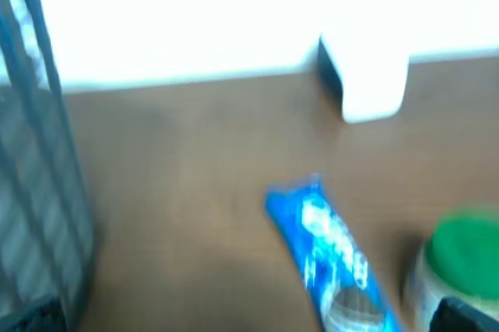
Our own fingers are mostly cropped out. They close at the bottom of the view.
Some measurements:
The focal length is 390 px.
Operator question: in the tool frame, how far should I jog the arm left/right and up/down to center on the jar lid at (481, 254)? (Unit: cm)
Go 15.6cm right and 8.1cm down.
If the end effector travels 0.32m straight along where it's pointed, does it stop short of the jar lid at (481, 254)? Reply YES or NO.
NO.
